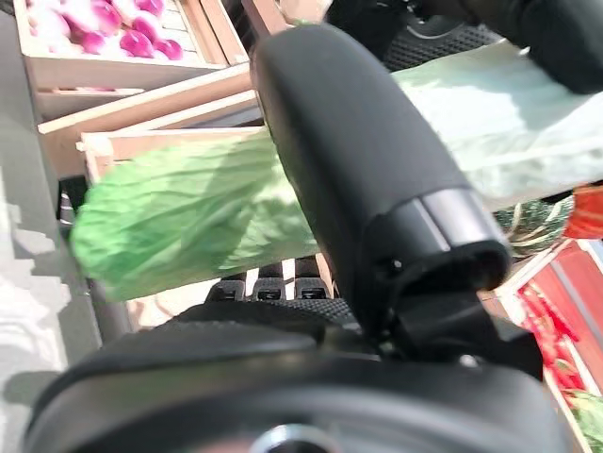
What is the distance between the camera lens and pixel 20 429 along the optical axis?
53.5cm

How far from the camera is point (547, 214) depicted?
0.383 meters

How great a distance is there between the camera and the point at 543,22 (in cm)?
9.6

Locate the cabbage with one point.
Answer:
(180, 217)
